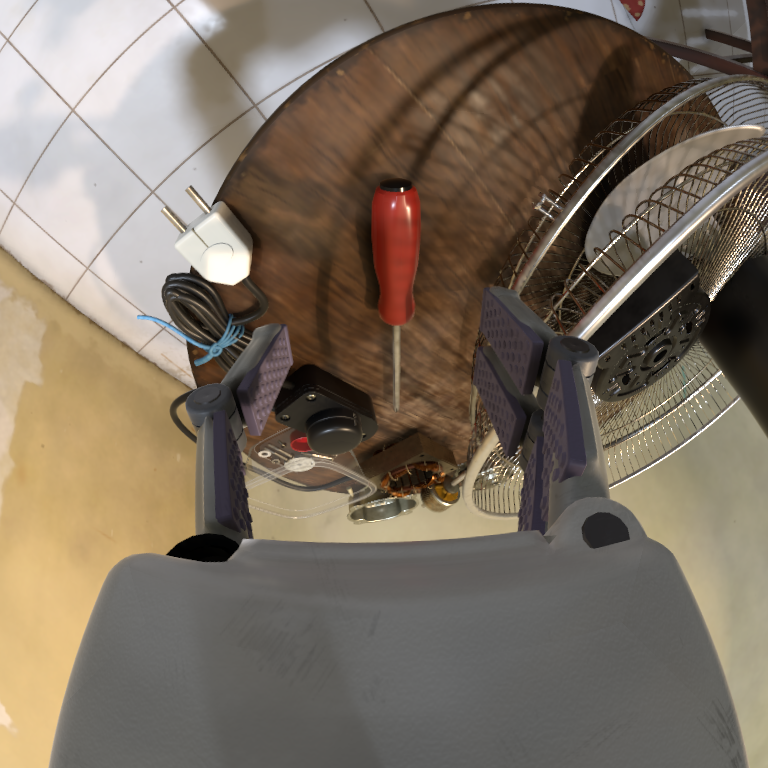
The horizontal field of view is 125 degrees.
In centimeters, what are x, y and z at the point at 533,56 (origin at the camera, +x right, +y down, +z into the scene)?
(8.4, -18.5, 12.4)

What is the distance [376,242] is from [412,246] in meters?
0.021

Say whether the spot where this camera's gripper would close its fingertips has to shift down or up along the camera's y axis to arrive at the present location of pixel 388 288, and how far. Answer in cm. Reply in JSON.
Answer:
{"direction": "up", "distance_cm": 5.0}

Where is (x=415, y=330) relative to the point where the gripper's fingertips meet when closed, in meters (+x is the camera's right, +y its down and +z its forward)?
(0.025, -0.033, 0.156)

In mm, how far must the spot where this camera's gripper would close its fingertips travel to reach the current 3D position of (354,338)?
152

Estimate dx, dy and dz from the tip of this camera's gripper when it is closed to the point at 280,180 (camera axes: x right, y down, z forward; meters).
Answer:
(-0.058, -0.102, 0.037)

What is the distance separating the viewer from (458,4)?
1.315 ft

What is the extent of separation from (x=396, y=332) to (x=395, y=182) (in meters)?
0.116

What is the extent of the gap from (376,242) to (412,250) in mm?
22

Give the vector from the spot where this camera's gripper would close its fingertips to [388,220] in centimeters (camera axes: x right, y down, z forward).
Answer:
(0.2, -7.8, 4.7)

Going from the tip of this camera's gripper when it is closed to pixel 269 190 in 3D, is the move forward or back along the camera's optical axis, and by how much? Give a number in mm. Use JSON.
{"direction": "forward", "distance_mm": 40}

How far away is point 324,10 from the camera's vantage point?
38.8 centimetres

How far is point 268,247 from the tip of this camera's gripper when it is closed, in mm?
124

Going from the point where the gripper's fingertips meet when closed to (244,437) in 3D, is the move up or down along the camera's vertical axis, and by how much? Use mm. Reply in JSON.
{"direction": "down", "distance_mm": 27}

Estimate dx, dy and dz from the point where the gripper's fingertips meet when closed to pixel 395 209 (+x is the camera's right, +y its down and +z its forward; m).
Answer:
(0.006, -0.083, 0.042)

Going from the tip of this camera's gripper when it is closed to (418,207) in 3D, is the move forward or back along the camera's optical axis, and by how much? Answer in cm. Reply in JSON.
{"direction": "forward", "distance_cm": 4.9}

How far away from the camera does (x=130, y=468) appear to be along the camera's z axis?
753 millimetres

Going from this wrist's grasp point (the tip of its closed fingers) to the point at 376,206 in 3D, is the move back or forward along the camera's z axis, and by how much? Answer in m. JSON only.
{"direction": "forward", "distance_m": 0.046}

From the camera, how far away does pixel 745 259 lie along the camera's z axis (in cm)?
18.1

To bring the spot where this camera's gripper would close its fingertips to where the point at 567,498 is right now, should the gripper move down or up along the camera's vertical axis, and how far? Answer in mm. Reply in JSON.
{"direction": "down", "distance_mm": 30}
